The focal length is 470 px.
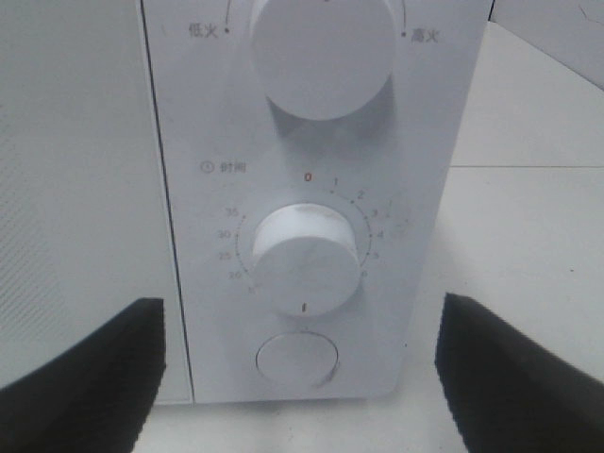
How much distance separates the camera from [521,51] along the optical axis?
82.9 cm

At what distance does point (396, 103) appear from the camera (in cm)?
14.4

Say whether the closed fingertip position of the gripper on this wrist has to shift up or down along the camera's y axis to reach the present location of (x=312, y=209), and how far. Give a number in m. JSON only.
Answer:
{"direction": "up", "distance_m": 0.031}

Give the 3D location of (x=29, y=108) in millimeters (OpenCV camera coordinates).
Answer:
(-81, -30, 142)

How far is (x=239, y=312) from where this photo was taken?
0.628ft

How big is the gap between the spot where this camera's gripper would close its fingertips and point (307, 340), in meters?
0.085

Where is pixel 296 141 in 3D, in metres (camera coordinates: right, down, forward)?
(-0.002, -0.021, 0.149)

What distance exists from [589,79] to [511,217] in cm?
42.1

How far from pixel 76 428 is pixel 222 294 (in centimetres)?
11.1

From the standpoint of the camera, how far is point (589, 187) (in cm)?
44.7

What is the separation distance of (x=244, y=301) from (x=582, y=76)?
717 millimetres

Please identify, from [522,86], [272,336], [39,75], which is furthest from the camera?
[522,86]

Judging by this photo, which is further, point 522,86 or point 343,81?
point 522,86

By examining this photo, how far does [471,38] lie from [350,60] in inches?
1.60

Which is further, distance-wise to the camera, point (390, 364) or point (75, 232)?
point (390, 364)

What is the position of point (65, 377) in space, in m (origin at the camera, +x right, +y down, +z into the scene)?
(-0.039, 0.028, 0.079)

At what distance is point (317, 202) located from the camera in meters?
0.162

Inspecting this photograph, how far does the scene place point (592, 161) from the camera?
48.8 cm

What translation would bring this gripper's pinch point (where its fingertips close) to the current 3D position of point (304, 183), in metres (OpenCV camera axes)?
(0.001, -0.039, 0.038)

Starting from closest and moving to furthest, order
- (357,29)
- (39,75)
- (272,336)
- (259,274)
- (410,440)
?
(357,29)
(39,75)
(259,274)
(272,336)
(410,440)

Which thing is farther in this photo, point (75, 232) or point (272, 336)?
point (272, 336)

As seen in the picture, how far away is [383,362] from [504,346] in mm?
132

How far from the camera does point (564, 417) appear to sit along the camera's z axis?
0.228ft

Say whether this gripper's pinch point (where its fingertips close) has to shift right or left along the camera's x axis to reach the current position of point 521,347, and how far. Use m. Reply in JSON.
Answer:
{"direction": "right", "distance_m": 0.041}

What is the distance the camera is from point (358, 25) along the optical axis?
0.115 metres

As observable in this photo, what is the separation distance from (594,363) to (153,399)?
10.40 inches

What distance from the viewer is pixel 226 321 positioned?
0.194 m
